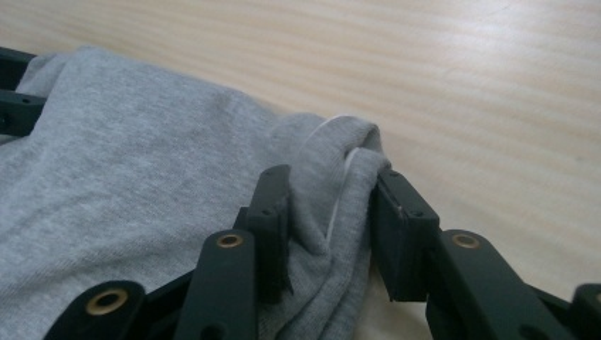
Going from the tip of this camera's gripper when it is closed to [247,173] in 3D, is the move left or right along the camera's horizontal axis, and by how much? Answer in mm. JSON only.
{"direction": "left", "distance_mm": 28}

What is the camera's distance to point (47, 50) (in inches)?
8.92

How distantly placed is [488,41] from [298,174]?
0.119m

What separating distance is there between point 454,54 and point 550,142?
0.057 metres

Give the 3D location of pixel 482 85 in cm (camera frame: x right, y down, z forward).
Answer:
(8.0, -3.7, 13.3)

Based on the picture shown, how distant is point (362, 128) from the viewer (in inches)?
4.04

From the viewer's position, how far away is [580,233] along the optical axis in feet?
0.325

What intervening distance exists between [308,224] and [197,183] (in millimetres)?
48

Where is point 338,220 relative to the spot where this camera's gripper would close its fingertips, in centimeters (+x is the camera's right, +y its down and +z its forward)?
(0.2, 0.8, -2.6)

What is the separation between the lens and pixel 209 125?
13.2cm

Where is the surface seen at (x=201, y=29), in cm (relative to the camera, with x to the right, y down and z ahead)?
(-6.3, -9.1, 19.8)

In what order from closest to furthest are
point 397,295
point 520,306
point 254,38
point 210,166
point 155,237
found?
point 520,306
point 397,295
point 155,237
point 210,166
point 254,38

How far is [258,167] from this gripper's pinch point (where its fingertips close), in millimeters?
26

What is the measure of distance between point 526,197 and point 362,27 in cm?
11.5

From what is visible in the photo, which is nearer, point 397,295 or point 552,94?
point 397,295

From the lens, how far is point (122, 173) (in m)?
0.115

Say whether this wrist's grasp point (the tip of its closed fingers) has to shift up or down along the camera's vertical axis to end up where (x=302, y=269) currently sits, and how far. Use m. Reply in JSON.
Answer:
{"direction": "down", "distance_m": 0.020}

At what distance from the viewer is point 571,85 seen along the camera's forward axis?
0.408 feet

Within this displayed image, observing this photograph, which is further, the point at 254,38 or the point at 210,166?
the point at 254,38

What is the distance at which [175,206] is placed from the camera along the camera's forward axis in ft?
0.343

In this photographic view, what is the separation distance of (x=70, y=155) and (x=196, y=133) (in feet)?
0.170

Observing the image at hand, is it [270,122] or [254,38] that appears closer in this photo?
[270,122]

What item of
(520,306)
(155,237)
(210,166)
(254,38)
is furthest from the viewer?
(254,38)

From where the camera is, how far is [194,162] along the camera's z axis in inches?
4.65

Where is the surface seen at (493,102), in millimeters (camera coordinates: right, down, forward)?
(81, -28, 128)

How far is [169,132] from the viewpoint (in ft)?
0.418

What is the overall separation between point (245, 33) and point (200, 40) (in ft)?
0.099
